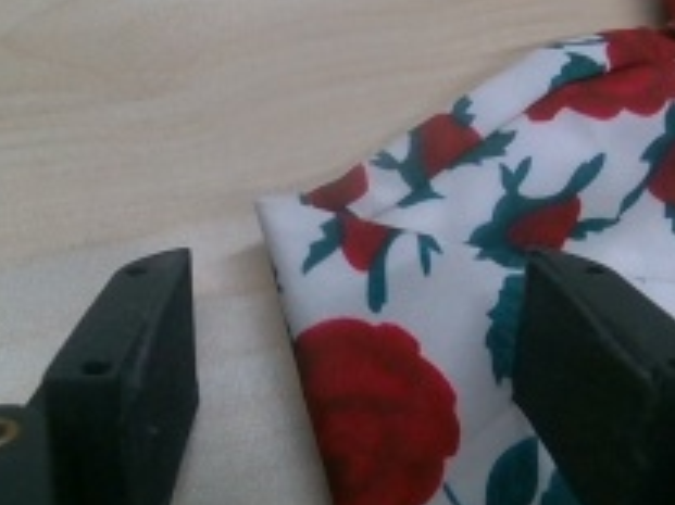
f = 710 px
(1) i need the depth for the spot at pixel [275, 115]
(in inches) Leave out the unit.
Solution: 5.1
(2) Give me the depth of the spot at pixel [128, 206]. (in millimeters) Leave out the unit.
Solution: 117
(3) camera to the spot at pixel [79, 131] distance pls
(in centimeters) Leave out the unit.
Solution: 12.0
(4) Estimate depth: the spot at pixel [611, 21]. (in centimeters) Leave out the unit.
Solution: 15.7
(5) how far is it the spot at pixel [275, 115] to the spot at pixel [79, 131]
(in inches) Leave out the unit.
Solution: 1.4
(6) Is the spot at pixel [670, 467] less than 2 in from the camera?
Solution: No
